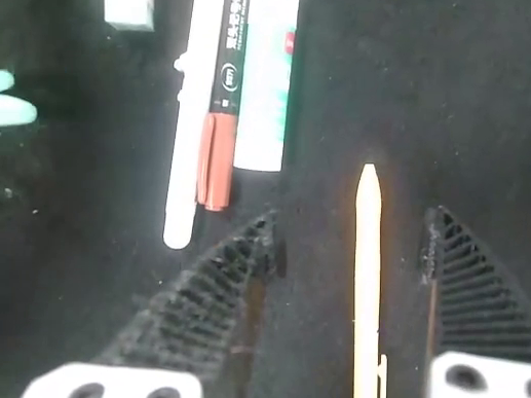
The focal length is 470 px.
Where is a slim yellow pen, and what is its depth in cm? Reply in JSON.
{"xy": [368, 265], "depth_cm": 20.5}
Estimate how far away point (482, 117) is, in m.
0.214
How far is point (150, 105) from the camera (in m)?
0.198
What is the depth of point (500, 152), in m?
0.215
